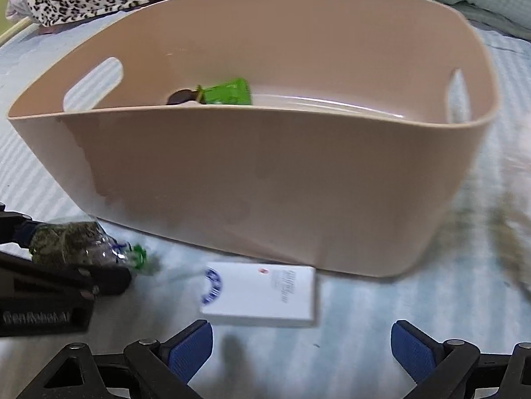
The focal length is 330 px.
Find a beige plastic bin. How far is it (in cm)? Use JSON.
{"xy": [343, 167], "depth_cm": 11.0}
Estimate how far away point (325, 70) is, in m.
0.27
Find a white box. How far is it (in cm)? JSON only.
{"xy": [258, 294], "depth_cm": 17.2}
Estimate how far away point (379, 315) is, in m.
0.18
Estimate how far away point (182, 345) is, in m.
0.10
